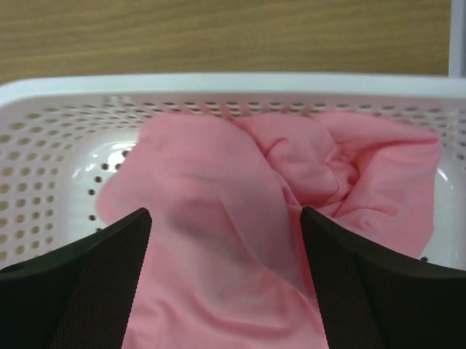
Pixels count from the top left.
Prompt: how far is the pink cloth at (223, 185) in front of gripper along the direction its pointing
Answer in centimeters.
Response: Approximately 1.8 cm

